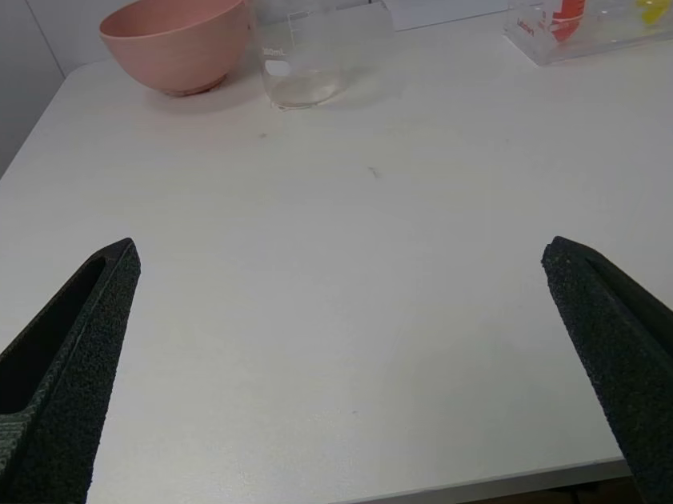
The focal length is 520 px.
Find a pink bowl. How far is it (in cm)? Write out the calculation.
Position in the image: (175, 34)
Endpoints: (116, 59), (249, 25)
Apparent size = √((249 - 116)² + (59 - 25)²) = 137 px
Actual size ≈ 12.7 cm
Distance = focal length · actual size / apparent size = 520 · 12.7 / 137 = 48.2 cm
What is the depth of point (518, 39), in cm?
45.6
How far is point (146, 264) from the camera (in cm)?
33.8
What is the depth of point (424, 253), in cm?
30.1
